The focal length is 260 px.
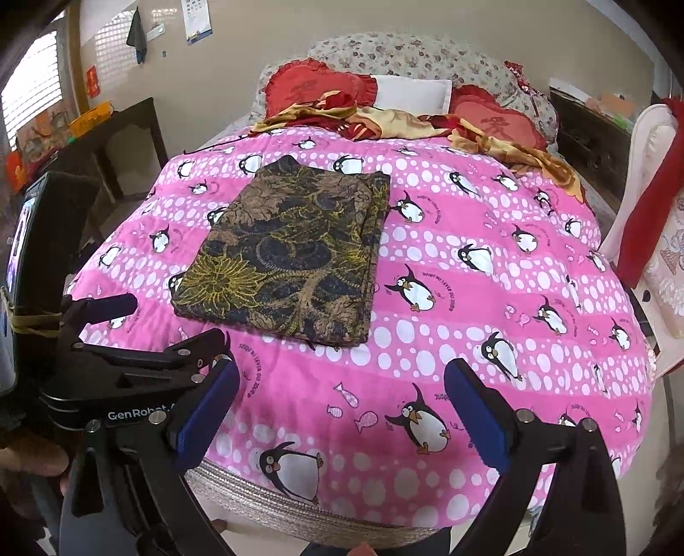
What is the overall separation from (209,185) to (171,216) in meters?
0.10

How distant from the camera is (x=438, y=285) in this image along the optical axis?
0.925 feet

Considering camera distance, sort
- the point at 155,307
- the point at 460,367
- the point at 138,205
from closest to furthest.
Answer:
the point at 460,367
the point at 155,307
the point at 138,205

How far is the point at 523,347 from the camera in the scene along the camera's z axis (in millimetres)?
237

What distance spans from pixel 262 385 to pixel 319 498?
4.38 inches

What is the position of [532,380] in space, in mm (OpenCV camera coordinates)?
(198, 97, 209)

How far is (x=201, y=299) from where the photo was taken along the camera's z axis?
0.820 feet

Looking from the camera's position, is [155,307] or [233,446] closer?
[233,446]

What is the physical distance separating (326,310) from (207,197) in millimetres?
330

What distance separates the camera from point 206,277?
0.27 metres

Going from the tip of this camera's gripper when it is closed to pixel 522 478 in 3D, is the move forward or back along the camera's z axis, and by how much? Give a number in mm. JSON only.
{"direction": "back", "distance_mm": 88}

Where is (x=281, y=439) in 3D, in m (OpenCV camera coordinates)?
(-0.050, 0.123, 0.184)

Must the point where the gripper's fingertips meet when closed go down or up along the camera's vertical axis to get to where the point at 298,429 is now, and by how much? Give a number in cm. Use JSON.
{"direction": "down", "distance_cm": 7.9}

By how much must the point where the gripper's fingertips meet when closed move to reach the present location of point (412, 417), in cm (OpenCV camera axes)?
(5.6, 7.0, 6.1)

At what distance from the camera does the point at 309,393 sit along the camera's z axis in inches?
8.34

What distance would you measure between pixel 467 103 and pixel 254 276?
3.337 ft

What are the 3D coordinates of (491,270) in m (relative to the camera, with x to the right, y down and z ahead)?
(0.190, -0.021, 0.297)

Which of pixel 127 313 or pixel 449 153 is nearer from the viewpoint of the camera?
pixel 127 313

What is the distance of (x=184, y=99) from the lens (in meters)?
1.13

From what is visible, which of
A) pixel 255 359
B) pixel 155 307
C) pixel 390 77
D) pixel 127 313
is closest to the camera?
pixel 127 313

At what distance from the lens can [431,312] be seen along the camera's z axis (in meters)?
0.26

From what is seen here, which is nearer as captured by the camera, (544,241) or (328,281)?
(328,281)

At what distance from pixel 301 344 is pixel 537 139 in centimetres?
108.2

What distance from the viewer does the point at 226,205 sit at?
15.60 inches

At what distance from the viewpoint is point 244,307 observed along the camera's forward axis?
24.4 cm

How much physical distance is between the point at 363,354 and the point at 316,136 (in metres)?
0.44

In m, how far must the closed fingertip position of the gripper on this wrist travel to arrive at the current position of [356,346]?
0.11
